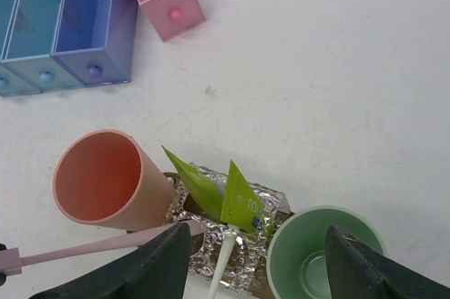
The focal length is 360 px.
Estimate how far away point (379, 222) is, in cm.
41.2
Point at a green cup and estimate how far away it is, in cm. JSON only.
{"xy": [296, 258], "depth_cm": 35.5}
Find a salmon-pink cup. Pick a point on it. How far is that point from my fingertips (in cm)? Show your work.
Where the fingertips would meet: pixel (256, 233), depth ≈ 14.9 cm
Salmon-pink cup: pixel (107, 184), depth ≈ 38.0 cm
Ahead = object depth − fingertip depth = 38.0 − 14.9 = 23.1 cm
Right of the fingertips ≈ -16.2 cm
Down from the fingertips ≈ -2.3 cm
Straight-line distance = √(ahead² + right² + down²) = √(23.1² + (-16.2)² + (-2.3)²) = 28.3 cm
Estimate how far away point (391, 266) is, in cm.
9.7
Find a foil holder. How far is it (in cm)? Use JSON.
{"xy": [245, 274], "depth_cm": 31.5}
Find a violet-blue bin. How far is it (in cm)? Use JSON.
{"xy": [107, 31], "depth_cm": 47.1}
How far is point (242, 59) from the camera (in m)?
0.507
